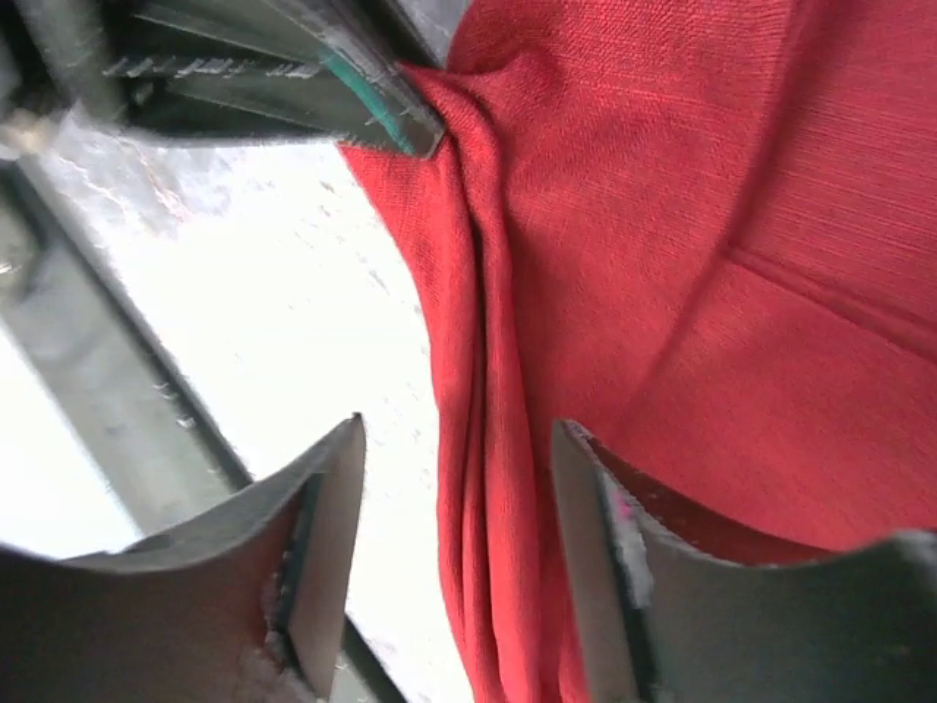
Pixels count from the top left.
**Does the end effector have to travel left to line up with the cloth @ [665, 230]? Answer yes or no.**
no

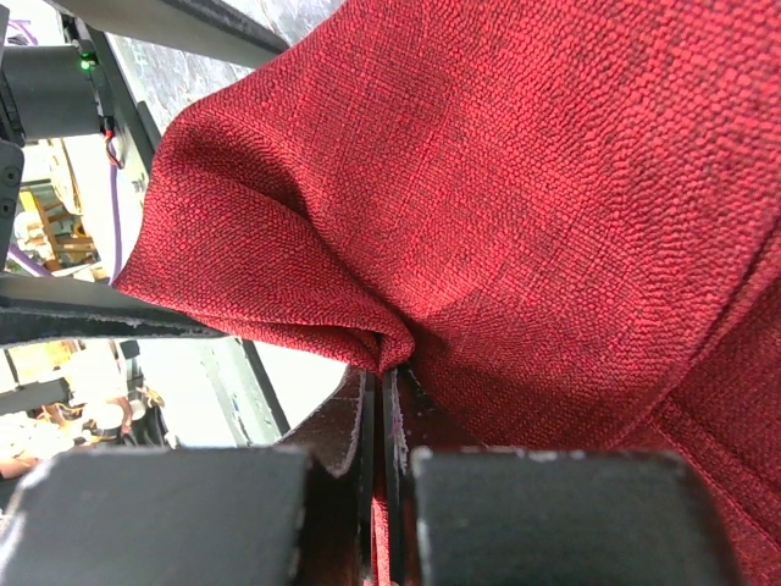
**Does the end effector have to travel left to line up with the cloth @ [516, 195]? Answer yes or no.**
no

